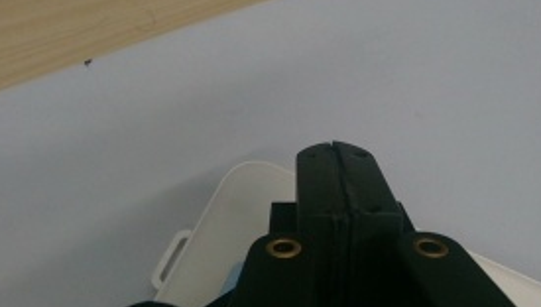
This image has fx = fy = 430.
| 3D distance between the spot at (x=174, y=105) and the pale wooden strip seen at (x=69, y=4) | 9 cm. |
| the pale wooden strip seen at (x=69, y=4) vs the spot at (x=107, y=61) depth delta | 4 cm. |
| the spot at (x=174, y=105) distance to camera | 17 cm. |
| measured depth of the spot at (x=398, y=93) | 19 cm. |
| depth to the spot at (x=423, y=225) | 16 cm. |
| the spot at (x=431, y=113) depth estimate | 18 cm. |
